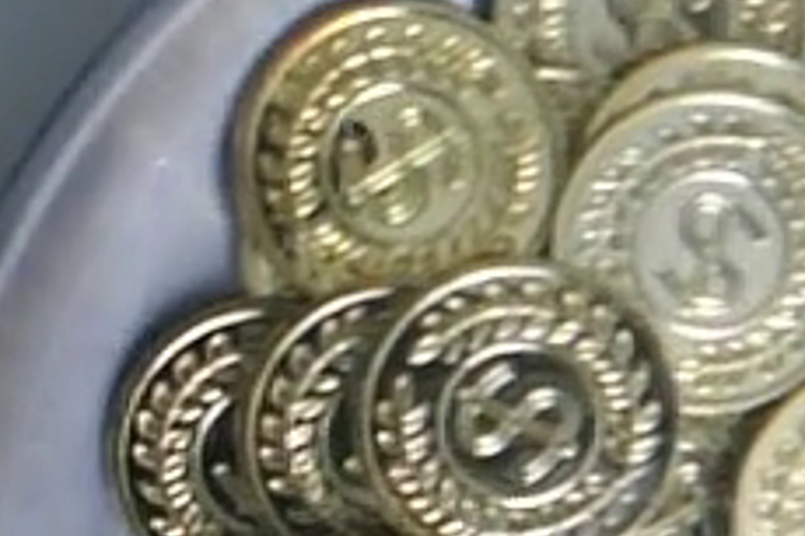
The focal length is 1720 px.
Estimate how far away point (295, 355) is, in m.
0.183
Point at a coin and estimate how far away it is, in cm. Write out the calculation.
Position in the image: (519, 415)
Edge pixels: (375, 347), (660, 489)
Span in the image = sqrt((660 - 375)^2 + (489 - 347)^2) = 318 px
Actual span: about 3.4 cm
Depth = focal length * actual span / span in the image = 1720 * 3.4 / 318 = 18.4 cm
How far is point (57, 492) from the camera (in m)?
0.185
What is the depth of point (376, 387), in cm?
18.2
